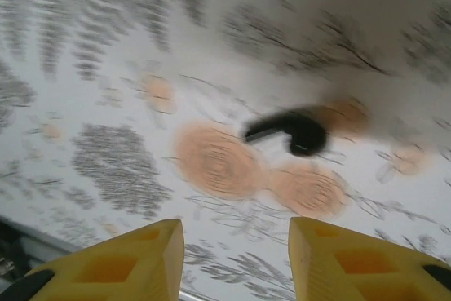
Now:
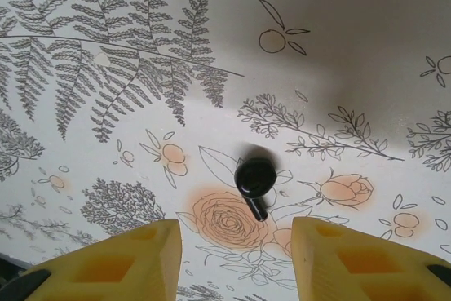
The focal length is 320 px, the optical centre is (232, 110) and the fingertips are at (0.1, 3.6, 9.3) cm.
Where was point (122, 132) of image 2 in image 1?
[108, 67]
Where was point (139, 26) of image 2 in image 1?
out of view
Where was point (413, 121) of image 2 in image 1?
[409, 23]
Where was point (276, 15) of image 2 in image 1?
out of view
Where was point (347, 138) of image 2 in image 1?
[338, 52]
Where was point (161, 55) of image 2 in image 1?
out of view
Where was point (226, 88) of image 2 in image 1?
[207, 3]
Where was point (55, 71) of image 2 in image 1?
[38, 1]
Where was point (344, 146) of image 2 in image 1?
[336, 63]
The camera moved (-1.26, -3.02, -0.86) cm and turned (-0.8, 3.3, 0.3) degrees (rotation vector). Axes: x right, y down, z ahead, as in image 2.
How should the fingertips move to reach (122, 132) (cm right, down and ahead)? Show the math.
Match in image 1: (108, 67)
Lens distortion: small
Corrected for the turn = (108, 67) rotated by (0.8, -3.3, -0.3) degrees = (86, 62)
Disparity in y = 62 - 132 = -70 px
Pixels from centre = 62 - 110 = -48 px
Depth = (focal length * move down - pixels from centre * move ahead) / disparity = (320 * (-3.02) - (-48) * (-0.86)) / (-70) = (-966.4 - 41.28) / (-70) = -1007.68 / (-70) = 14.4 cm
Right of the camera = (x - centre x) * depth / focal length = (122 - 232) * 14.4 / 320 = -5.0 cm
Down from the camera = (y - centre y) * depth / focal length = (132 - 110) * 14.4 / 320 = 1.0 cm
Offset = (right, down, depth) - fingertips = (-5.0, 1.0, 14.4) - (0.1, 3.6, 9.3) = (-5.1, -2.6, 5.1) cm
Would the fingertips close on that exact spot? no
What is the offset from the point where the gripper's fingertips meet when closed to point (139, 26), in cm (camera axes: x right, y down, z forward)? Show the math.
Match in image 1: out of view, so can't triangulate
Depth ≈ 11.4 cm
Right of the camera = (x - centre x) * depth / focal length = (139 - 232) * 11.4 / 320 = -3.3 cm
Down from the camera = (y - centre y) * depth / focal length = (26 - 110) * 11.4 / 320 = -3.0 cm
Offset = (right, down, depth) - fingertips = (-3.3, -3.0, 11.4) - (0.1, 3.6, 9.3) = (-3.4, -6.6, 2.1) cm
Would the fingertips close on that exact spot? no
